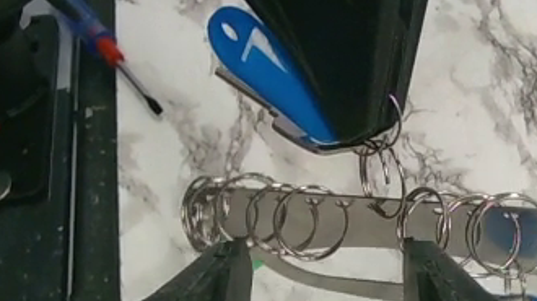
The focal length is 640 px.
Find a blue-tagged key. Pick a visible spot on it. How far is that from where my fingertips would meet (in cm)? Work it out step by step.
Where the fingertips would meet: pixel (323, 257), depth ≈ 14.9 cm
Blue-tagged key: pixel (248, 47), depth ≈ 16.3 cm
Ahead = object depth − fingertip depth = 16.3 − 14.9 = 1.4 cm
Right of the fingertips ≈ -2.0 cm
Down from the fingertips ≈ -5.2 cm
Distance = √(ahead² + right² + down²) = √(1.4² + (-2.0)² + (-5.2)²) = 5.7 cm
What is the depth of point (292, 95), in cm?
16.8
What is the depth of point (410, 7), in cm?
15.9
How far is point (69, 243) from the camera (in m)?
0.39
